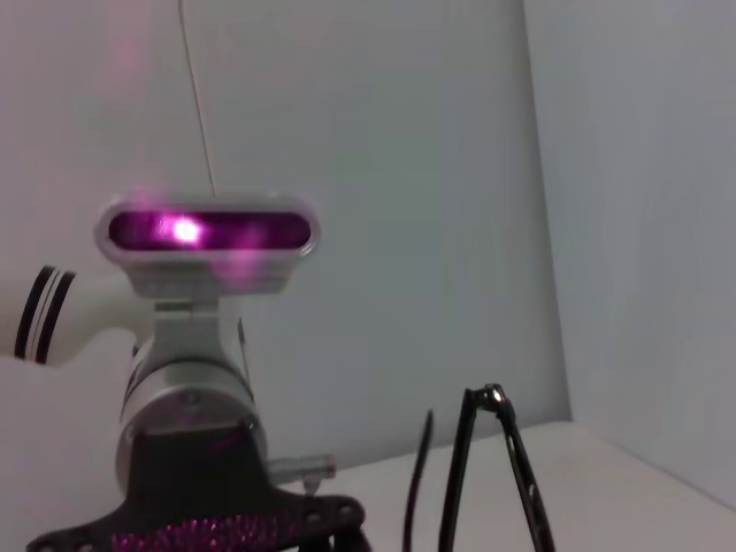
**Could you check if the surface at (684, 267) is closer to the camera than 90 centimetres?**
yes

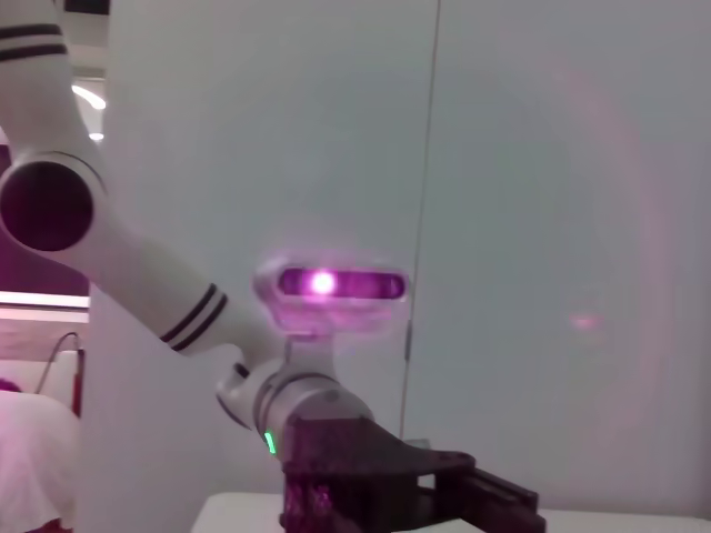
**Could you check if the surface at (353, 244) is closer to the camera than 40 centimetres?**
no

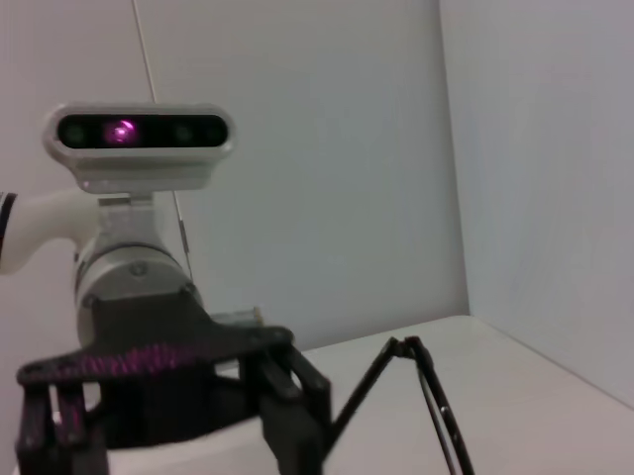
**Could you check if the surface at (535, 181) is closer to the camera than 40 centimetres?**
no

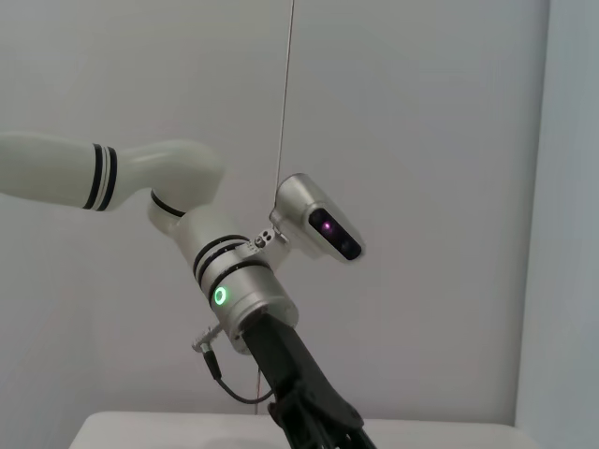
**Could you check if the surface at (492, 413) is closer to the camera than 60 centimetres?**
no

